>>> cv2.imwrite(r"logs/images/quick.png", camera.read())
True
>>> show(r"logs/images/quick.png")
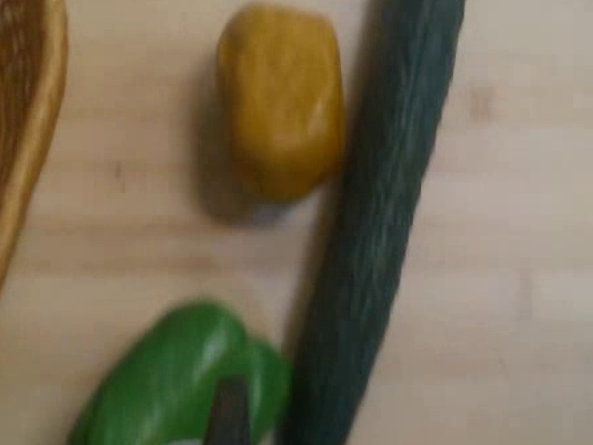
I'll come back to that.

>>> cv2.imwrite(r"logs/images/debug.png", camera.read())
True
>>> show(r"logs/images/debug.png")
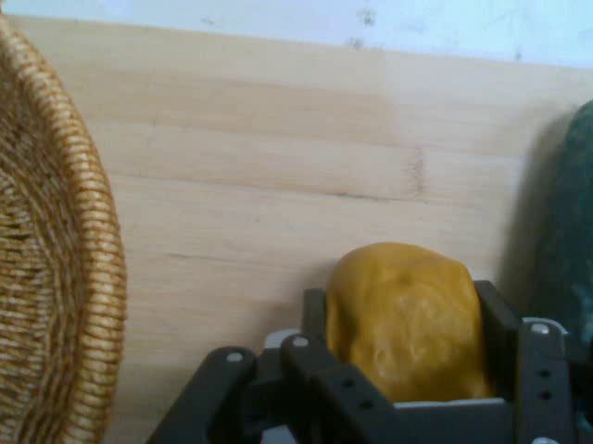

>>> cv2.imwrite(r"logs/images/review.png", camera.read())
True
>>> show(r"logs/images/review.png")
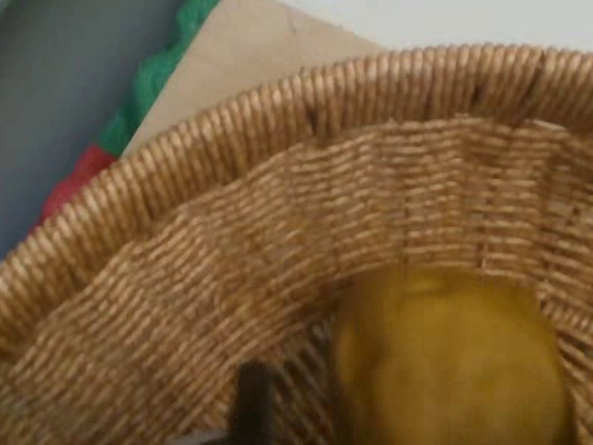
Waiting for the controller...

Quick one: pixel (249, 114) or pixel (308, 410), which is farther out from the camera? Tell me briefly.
The more distant is pixel (308, 410).

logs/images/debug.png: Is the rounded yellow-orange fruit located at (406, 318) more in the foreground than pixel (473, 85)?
yes

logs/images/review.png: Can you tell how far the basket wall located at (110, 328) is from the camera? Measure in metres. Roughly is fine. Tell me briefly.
0.23 m or so.

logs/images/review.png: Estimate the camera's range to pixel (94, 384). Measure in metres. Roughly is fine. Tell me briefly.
I'd estimate 0.23 m.

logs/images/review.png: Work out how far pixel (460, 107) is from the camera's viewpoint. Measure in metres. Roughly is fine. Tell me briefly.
Approximately 0.23 m.

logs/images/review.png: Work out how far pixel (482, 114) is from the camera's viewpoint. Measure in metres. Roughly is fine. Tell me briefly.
Looks like 0.23 m.

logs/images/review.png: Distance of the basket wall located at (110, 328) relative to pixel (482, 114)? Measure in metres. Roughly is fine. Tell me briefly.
Roughly 0.11 m.

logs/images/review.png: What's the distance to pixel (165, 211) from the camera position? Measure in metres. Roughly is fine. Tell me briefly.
0.23 m, roughly.

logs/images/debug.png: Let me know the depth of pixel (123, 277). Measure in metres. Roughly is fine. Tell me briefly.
Depth: 0.16 m.

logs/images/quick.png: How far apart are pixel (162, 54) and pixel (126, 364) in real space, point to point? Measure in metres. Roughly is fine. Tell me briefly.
It's about 0.16 m.

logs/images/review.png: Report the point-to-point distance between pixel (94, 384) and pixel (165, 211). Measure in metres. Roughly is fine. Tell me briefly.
It comes to 0.05 m.

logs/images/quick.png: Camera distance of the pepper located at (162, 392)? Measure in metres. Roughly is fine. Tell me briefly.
Looks like 0.31 m.

